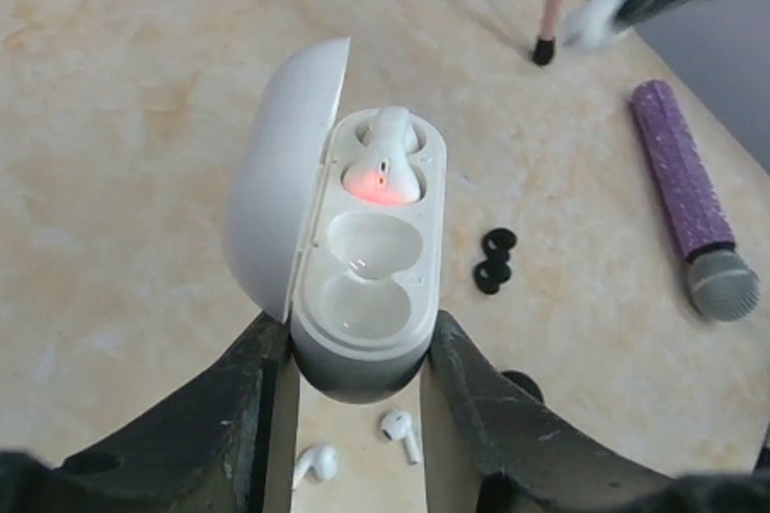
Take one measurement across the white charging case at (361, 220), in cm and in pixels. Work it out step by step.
Real size ≈ 3.9 cm
Edges: (224, 211), (442, 226)
Size in pixels = √((442 - 224)² + (226 - 211)²) = 219 px
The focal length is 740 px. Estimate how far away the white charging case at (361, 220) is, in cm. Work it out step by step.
Distance from the camera = focal length × real size / size in pixels = 740 × 3.9 / 219 = 13.2 cm
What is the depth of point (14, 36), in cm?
41.9
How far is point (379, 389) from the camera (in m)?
0.118
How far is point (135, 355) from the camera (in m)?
0.364
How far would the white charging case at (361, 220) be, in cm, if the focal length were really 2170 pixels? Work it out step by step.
Distance from the camera = focal length × real size / size in pixels = 2170 × 3.9 / 219 = 38.6 cm
